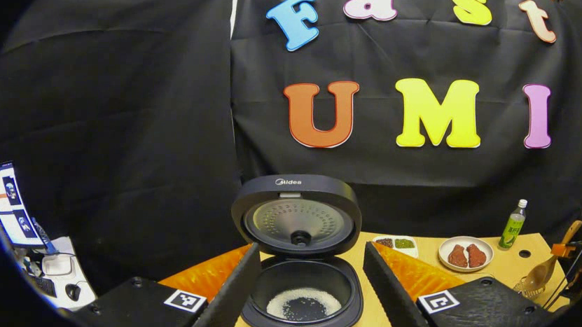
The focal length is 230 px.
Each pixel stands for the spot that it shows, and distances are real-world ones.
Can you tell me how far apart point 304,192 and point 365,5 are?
88.4cm

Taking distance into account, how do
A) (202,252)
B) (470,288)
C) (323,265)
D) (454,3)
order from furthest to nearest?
(202,252), (454,3), (323,265), (470,288)

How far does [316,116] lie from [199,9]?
31.29 inches

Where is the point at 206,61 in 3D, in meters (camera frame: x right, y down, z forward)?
(-0.387, -0.493, 0.835)

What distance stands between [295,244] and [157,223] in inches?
27.11

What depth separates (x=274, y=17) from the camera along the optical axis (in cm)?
81.3

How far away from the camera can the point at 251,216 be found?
0.375m

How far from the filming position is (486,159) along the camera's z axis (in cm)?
57.5

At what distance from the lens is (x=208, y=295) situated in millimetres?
82

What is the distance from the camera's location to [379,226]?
2.674ft

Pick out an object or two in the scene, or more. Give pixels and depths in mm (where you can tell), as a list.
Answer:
- rice cooker [300,316]: 355 mm
- wire chopstick holder [527,288]

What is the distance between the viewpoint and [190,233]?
0.894 meters

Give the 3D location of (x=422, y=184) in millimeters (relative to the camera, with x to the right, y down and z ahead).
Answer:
(475, 95, 710)

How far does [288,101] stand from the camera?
0.888 meters

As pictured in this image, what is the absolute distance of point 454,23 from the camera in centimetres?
50.3

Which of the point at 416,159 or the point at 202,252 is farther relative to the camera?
the point at 202,252

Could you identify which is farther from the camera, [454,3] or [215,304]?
[454,3]

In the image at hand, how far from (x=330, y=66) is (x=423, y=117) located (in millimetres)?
417
